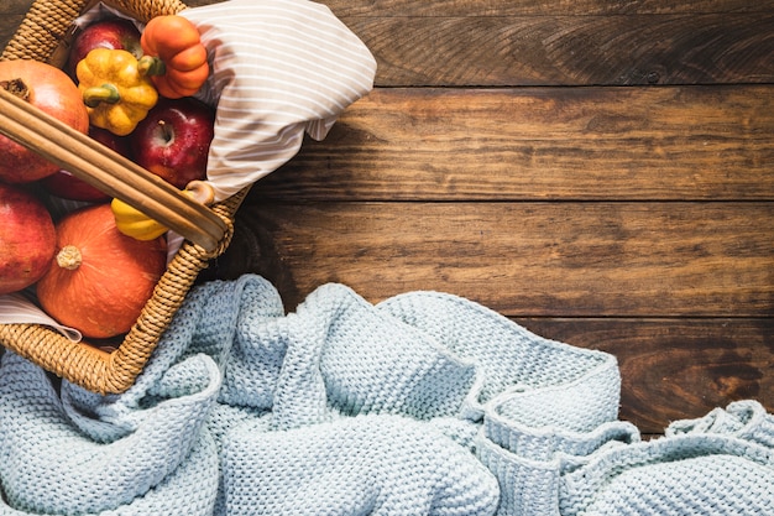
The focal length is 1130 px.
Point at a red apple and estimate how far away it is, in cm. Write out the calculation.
Location: (174, 140)
Edges: (160, 176), (193, 98)
Size in the image = √((193 - 160)² + (176 - 98)²) = 85 px
Actual size ≈ 7.6 cm
Depth = focal length × actual size / size in the image = 1130 × 7.6 / 85 = 101.0 cm
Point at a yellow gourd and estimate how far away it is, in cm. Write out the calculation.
Location: (146, 223)
Edges: (116, 227), (213, 191)
Size in the image = √((213 - 116)² + (227 - 191)²) = 103 px
Actual size ≈ 8.8 cm
Depth = focal length × actual size / size in the image = 1130 × 8.8 / 103 = 96.5 cm
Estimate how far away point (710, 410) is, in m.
1.145
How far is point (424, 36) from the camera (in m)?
1.115
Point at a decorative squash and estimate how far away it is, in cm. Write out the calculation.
Location: (99, 274)
Edges: (83, 334), (109, 206)
Size in the image = √((109 - 83)² + (334 - 206)²) = 131 px
Actual size ≈ 11.6 cm
Depth = focal length × actual size / size in the image = 1130 × 11.6 / 131 = 100.1 cm
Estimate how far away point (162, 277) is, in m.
0.990
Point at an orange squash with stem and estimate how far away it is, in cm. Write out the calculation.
Location: (173, 56)
Edges: (161, 16), (186, 95)
Size in the image = √((186 - 161)² + (95 - 16)²) = 83 px
Actual size ≈ 7.1 cm
Depth = focal length × actual size / size in the image = 1130 × 7.1 / 83 = 96.7 cm
